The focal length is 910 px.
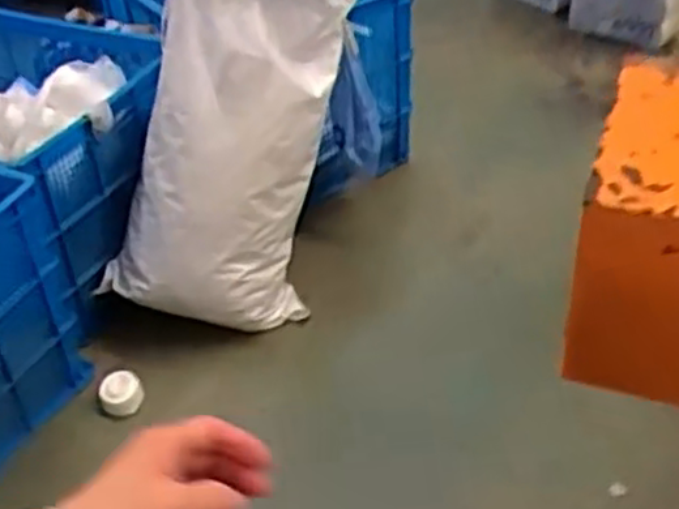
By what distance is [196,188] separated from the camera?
183.8 centimetres

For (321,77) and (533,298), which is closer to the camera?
(321,77)

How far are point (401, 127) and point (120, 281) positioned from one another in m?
0.833

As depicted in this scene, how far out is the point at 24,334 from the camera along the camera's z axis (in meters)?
1.687

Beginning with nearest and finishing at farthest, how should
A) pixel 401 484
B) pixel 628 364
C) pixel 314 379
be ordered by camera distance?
pixel 628 364, pixel 401 484, pixel 314 379

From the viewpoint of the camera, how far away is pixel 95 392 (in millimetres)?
1839

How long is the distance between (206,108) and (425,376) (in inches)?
28.39

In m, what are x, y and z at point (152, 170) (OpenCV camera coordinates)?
(-0.388, -0.174, 1.877)

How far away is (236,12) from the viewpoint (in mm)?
1784

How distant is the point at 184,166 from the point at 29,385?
0.526m

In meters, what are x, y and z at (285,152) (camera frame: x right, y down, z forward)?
(-0.111, -0.210, 1.872)

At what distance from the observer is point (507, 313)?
203.5 cm

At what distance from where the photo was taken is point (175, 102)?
6.095ft

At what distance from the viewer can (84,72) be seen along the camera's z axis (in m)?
1.917

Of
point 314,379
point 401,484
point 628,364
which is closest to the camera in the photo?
point 628,364

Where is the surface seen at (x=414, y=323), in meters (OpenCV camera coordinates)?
(0.168, 0.154, 2.067)

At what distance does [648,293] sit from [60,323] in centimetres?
127.4

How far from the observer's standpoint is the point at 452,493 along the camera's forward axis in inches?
67.54

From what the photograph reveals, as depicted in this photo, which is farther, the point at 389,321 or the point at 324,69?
the point at 389,321

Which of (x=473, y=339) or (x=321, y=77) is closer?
(x=321, y=77)

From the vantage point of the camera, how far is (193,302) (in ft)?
6.215

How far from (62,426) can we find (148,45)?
0.888 metres

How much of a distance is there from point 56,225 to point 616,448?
113.0 centimetres
